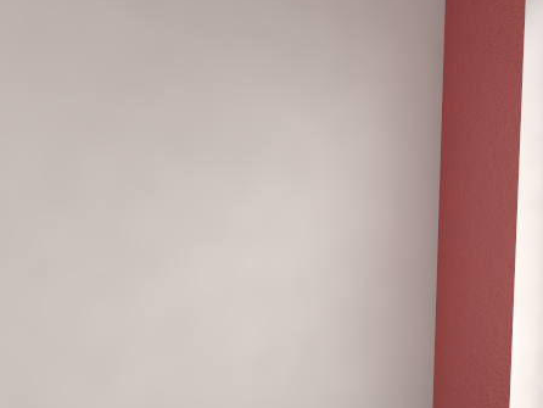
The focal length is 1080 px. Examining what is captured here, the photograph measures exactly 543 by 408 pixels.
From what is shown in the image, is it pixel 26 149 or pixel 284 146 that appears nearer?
pixel 26 149

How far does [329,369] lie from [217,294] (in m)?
0.57

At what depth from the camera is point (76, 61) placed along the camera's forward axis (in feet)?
12.1

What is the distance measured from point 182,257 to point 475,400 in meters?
1.28

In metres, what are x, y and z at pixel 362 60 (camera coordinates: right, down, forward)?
(0.35, -0.55, 4.17)

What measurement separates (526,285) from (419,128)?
780mm

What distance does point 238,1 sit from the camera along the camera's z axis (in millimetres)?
3929

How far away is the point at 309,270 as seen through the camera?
411 centimetres

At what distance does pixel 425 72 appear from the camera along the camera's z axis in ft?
14.1

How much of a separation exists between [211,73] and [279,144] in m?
0.37

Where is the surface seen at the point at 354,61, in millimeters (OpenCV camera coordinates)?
(320, -541, 4152)

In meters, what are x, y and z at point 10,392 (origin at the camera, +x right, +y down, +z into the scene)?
(-0.87, 0.63, 3.64)

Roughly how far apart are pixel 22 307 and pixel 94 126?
657 millimetres

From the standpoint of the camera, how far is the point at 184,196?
388 centimetres

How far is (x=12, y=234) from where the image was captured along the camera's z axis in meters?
3.62

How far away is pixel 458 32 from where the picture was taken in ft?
13.9

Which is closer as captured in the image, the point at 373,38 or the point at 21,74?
the point at 21,74

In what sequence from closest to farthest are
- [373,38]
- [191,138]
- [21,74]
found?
[21,74], [191,138], [373,38]

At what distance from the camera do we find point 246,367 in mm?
4019

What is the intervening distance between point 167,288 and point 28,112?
772mm

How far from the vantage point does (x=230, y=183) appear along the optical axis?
3954 millimetres

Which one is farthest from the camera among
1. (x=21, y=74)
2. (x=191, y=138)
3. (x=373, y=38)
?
(x=373, y=38)
